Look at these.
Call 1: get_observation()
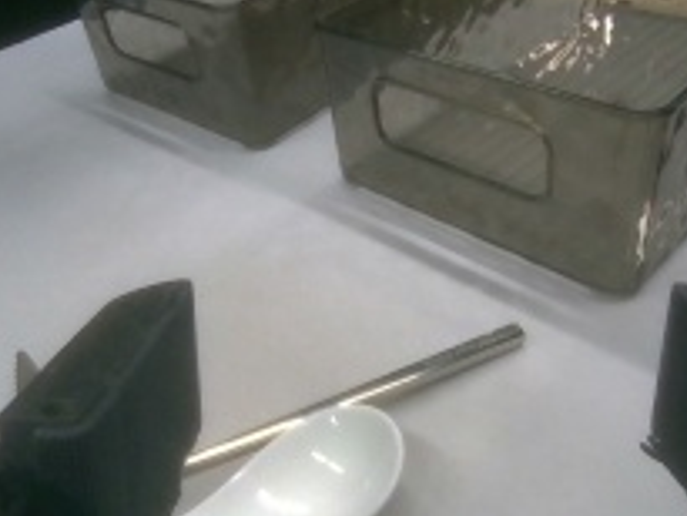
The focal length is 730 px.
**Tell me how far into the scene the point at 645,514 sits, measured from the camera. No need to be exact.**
about 199mm

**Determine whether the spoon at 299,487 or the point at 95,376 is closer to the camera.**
the point at 95,376

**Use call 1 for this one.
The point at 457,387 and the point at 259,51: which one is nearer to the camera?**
the point at 457,387

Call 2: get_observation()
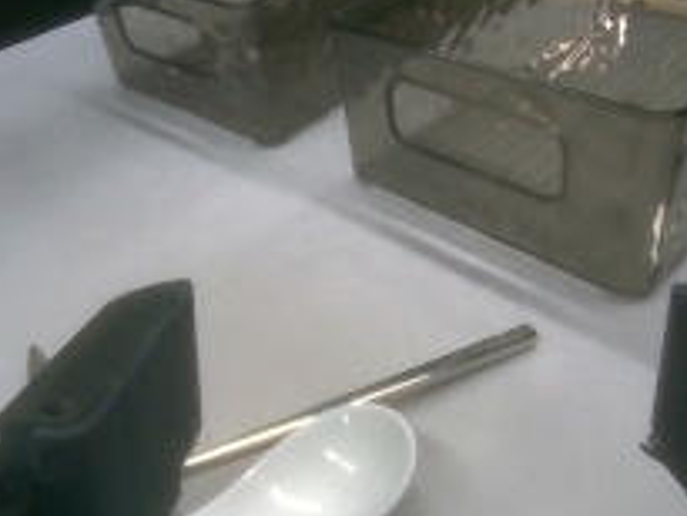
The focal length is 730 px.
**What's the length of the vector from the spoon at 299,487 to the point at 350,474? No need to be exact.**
about 16mm

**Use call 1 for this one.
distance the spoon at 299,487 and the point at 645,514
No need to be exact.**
about 99mm

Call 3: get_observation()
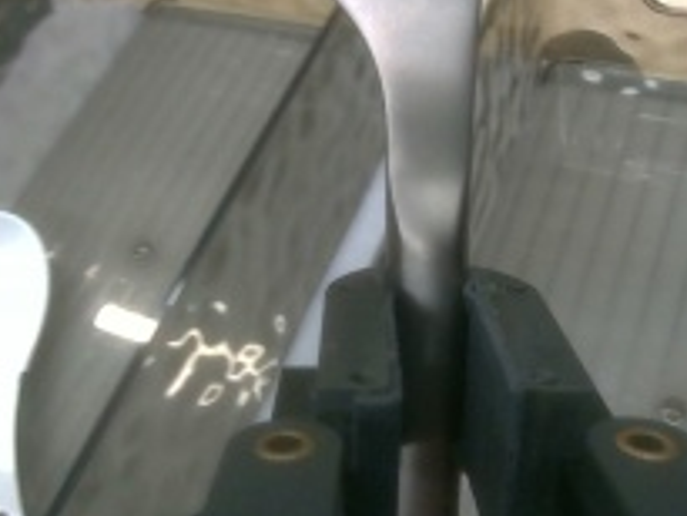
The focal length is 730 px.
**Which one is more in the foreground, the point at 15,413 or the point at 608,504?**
the point at 608,504

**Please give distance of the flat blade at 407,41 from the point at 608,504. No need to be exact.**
about 53mm

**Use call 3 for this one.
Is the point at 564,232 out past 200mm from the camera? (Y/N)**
Y

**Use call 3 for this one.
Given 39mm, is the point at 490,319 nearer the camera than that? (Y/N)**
N

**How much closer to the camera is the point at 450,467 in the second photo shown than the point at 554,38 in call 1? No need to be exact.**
220mm

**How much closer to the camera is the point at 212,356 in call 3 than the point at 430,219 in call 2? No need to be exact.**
108mm

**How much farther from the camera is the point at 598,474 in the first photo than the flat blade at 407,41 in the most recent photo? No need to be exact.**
127mm

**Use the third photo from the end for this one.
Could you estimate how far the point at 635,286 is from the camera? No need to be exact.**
about 262mm

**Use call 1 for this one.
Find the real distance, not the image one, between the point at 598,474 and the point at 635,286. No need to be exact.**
about 80mm

